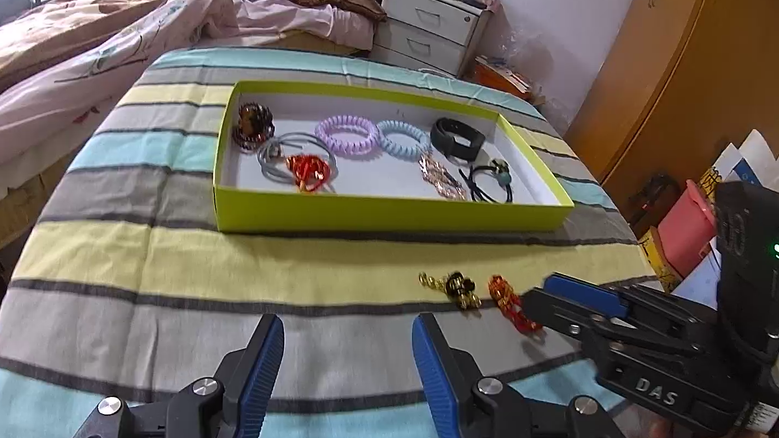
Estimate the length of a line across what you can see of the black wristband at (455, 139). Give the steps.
True size ~ 4.9 cm
Endpoints: (431, 128), (479, 151)
Size in pixels = sqrt((479 - 431)**2 + (151 - 128)**2) = 53 px
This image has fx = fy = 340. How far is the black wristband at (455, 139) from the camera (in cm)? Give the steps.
Distance from the camera = focal length * true size / size in pixels = 340 * 4.9 / 53 = 31.4 cm
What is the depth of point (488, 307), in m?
0.199
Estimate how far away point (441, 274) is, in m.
0.209
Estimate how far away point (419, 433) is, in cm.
13.9
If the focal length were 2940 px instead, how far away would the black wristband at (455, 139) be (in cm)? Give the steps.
Distance from the camera = focal length * true size / size in pixels = 2940 * 4.9 / 53 = 271.8 cm
